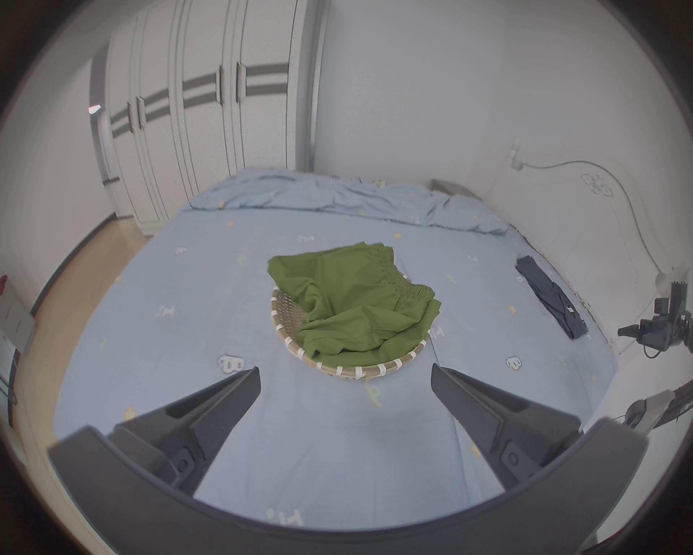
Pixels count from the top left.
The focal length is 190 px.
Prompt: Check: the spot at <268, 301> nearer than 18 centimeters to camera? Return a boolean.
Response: false

